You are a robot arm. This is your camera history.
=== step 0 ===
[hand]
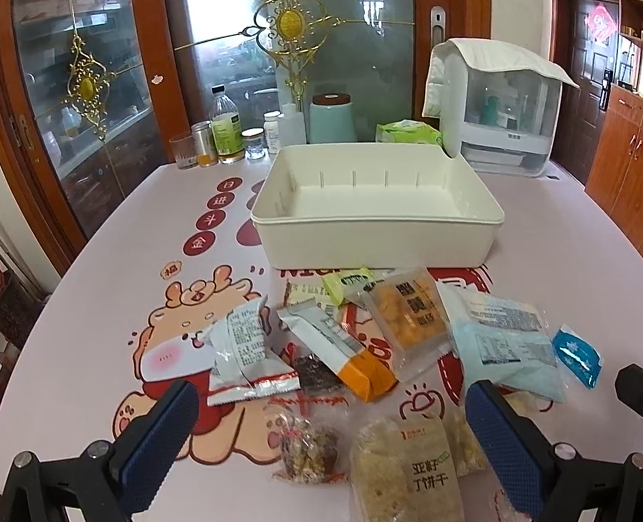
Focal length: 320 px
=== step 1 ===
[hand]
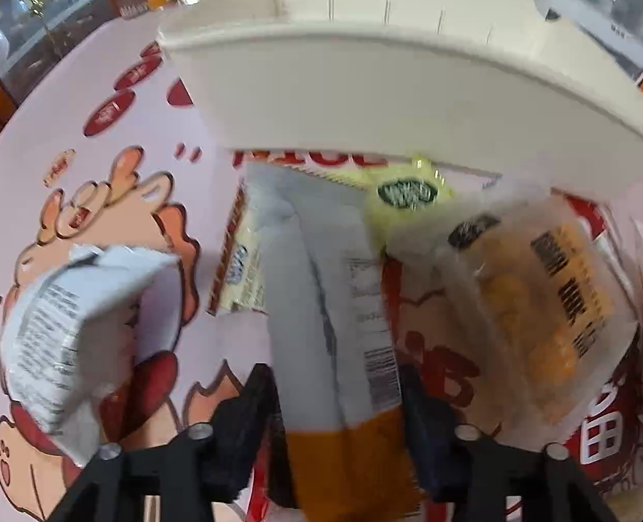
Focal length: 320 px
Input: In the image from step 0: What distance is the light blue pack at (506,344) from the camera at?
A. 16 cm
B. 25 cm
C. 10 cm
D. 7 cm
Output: B
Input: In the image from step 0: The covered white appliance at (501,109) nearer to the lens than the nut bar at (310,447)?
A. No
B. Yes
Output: A
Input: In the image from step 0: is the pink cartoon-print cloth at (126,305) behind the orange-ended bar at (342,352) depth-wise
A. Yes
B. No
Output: A
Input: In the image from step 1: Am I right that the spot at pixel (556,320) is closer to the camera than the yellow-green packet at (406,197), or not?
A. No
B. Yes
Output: B
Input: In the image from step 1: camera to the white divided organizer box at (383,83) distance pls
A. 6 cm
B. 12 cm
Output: B
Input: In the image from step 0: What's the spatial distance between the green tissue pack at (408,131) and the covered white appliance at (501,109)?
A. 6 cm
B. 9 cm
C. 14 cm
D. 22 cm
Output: D
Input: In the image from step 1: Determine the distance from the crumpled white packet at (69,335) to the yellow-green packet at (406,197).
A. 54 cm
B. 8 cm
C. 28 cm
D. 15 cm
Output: D
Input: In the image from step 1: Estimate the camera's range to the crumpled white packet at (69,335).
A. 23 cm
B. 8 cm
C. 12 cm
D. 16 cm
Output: B
